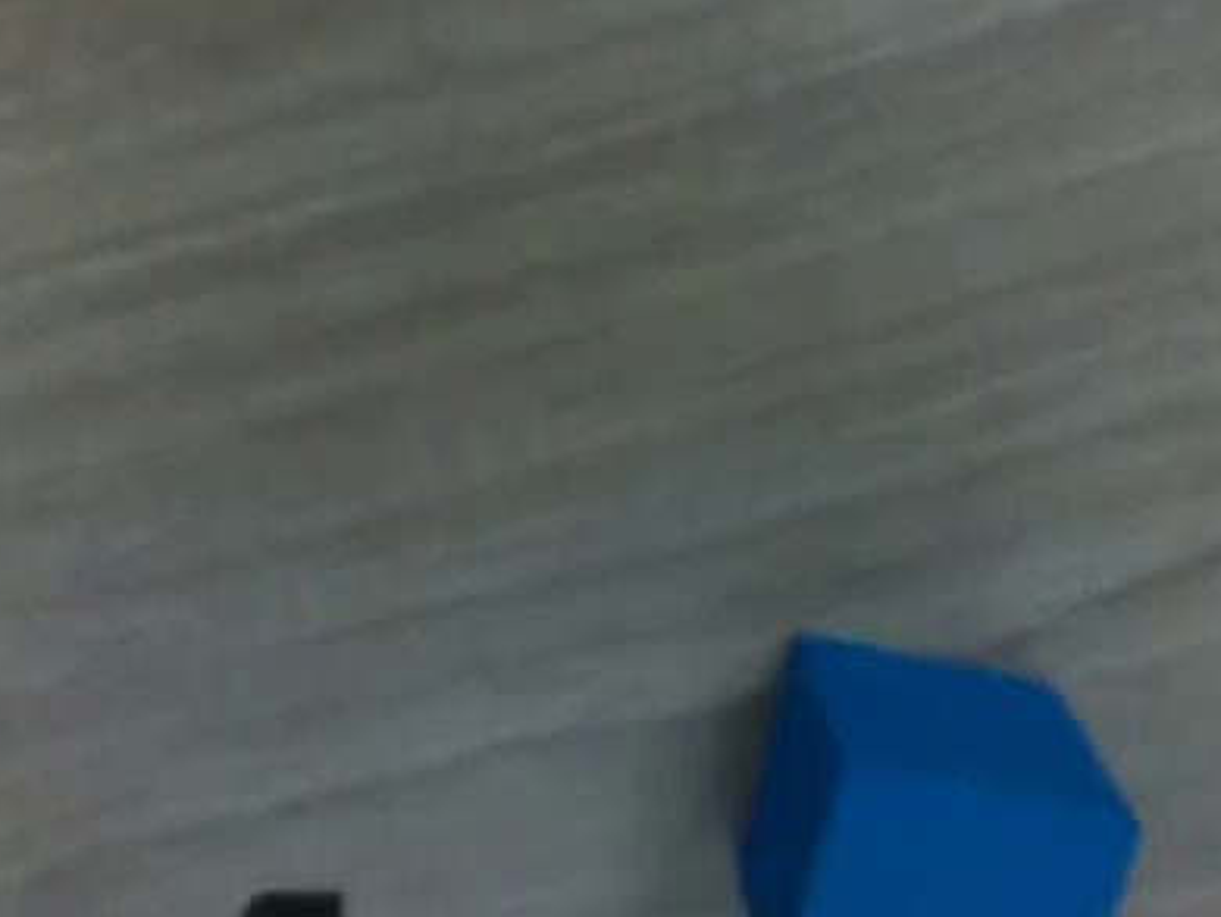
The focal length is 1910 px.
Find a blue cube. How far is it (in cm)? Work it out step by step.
Position in the image: (943, 840)
Endpoints: (752, 818), (1120, 890)
Apparent size = sqrt((1120 - 752)**2 + (890 - 818)**2) = 375 px
Actual size ~ 3.4 cm
Depth = focal length * actual size / apparent size = 1910 * 3.4 / 375 = 17.3 cm
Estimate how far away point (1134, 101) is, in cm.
17.0
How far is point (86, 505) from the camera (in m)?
0.178
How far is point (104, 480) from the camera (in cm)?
17.7
